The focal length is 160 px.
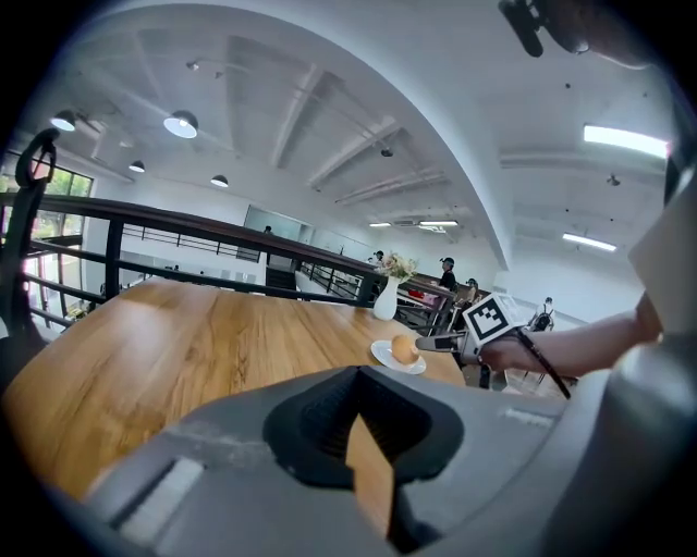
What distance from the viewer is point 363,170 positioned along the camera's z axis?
3.740 metres

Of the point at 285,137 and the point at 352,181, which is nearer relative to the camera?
the point at 285,137

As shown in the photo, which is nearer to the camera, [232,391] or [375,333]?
[232,391]

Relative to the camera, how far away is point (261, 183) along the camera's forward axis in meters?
4.379

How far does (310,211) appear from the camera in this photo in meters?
5.248

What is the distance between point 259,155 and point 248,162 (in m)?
0.482

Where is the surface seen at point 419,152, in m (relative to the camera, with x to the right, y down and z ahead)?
(1.285, -2.410, 2.475)

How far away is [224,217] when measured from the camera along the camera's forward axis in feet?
13.476

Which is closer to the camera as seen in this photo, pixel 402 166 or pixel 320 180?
pixel 402 166

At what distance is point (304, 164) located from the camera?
4.220m

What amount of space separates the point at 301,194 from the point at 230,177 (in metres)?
2.335

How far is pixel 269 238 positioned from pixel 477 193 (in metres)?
2.060

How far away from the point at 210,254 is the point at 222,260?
1.342 ft

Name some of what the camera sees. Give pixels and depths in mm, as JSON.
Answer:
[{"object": "roll", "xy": [404, 349], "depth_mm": 371}]

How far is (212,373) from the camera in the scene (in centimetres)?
18.2

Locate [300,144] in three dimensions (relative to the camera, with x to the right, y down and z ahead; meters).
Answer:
(-1.293, -3.488, 3.348)

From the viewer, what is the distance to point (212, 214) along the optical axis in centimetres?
388.9

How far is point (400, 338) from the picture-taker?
40.5 cm
